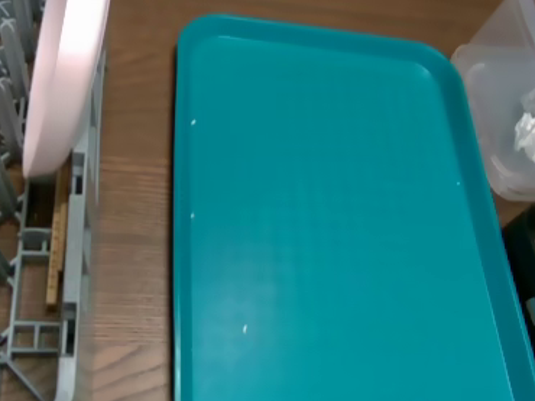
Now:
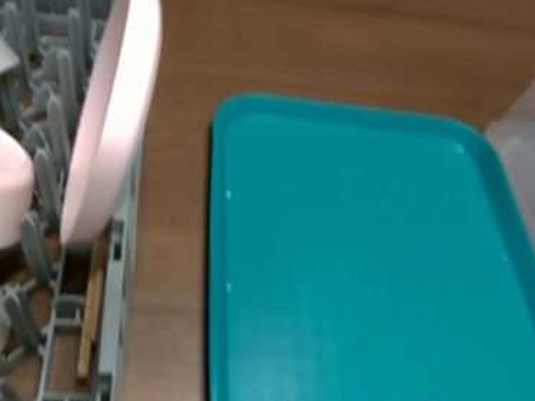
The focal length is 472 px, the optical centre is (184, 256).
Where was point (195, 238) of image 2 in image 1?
[160, 167]
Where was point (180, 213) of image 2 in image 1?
[144, 142]
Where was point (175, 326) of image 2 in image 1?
[141, 255]
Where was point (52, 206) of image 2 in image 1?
[13, 136]
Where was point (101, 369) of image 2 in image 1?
[66, 299]
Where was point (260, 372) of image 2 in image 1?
[222, 297]
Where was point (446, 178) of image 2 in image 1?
[409, 105]
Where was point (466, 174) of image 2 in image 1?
[430, 100]
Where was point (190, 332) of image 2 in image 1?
[155, 260]
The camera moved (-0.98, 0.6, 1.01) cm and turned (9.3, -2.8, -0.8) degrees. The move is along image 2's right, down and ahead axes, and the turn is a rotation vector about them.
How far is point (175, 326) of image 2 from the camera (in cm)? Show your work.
In image 1: (141, 255)
Lens distortion: small
With the camera's turn undone = (141, 255) rotated by (-9.3, 2.8, 0.8) degrees = (163, 332)
Disparity in x = 163 - 175 = -12 px
Pixels from centre = 163 - 184 = -21 px
Depth = (focal length * move right - pixels from centre * move ahead) / disparity = (472 * (-0.98) - (-21) * 1.01) / (-12) = (-462.56 - (-21.21)) / (-12) = -441.35 / (-12) = 36.8 cm
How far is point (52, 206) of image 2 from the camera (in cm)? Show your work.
In image 1: (13, 136)
Lens distortion: small
With the camera's turn undone = (13, 136) rotated by (-9.3, 2.8, 0.8) degrees = (44, 214)
Disparity in x = 44 - 52 = -8 px, too small to triangulate
Depth: about 36.0 cm
